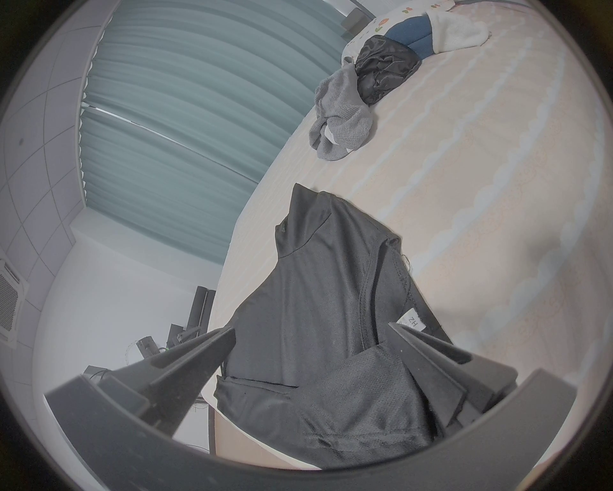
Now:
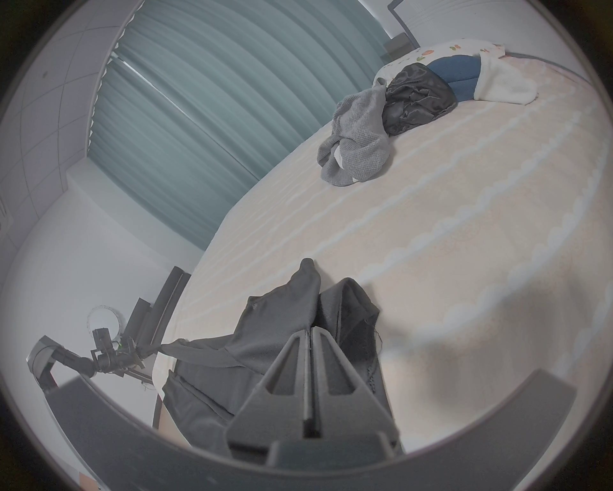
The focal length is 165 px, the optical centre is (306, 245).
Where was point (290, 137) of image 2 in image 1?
[278, 135]
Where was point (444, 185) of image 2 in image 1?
[424, 130]
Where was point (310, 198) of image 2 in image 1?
[313, 178]
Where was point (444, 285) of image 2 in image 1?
[444, 201]
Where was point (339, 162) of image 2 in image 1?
[331, 139]
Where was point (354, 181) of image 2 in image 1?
[349, 151]
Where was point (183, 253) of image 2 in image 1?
[202, 271]
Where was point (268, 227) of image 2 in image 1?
[281, 216]
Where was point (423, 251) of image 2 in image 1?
[419, 183]
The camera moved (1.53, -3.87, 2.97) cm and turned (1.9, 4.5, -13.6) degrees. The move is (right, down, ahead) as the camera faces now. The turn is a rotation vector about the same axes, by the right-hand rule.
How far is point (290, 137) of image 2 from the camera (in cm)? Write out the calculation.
Same point in image 1: (278, 135)
Lens distortion: too large to triangulate
Estimated depth ≈ 129.3 cm
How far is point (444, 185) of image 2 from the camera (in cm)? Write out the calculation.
Same point in image 1: (424, 130)
Lens distortion: too large to triangulate
Estimated depth ≈ 15.1 cm
